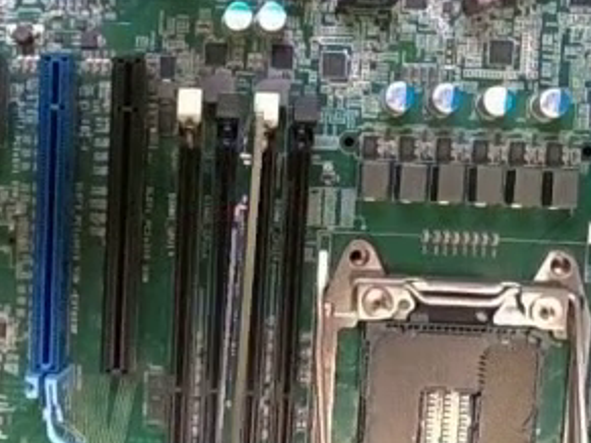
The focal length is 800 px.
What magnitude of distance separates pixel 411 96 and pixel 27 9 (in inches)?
4.40

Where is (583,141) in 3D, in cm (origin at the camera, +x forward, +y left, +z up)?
(24.1, -7.9, 2.2)

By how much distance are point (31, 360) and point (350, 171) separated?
0.348ft

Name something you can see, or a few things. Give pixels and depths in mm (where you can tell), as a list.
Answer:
- open socket (445, 425): 238 mm
- ram (246, 293)
- white latch (269, 106): 213 mm

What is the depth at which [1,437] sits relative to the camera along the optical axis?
22.7 centimetres

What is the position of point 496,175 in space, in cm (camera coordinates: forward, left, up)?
(23.3, -5.4, 1.2)

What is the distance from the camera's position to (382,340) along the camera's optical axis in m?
0.235

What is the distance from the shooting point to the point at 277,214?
231 millimetres

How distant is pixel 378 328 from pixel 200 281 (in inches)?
2.07

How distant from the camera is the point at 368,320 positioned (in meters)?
0.231

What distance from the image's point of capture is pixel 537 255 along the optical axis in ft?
0.788

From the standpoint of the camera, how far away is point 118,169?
218 millimetres

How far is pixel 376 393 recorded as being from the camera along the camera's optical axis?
0.771 feet

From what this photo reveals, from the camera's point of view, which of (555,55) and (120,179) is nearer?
(120,179)

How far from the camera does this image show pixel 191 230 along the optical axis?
0.746 ft

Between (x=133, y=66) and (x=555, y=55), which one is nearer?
(x=133, y=66)
